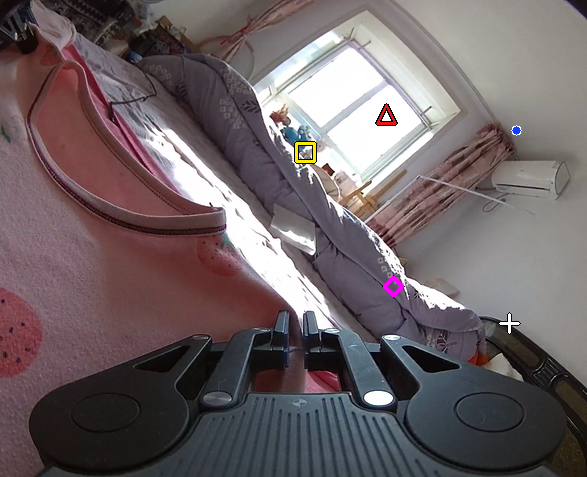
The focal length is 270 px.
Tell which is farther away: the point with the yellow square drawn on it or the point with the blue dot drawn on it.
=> The point with the yellow square drawn on it.
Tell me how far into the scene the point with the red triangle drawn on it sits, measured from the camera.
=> 2.78 meters.
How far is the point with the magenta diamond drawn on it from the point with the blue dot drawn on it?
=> 2.44 meters.
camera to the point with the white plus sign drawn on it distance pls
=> 1.13 meters.
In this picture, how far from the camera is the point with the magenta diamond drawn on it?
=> 0.87 meters.
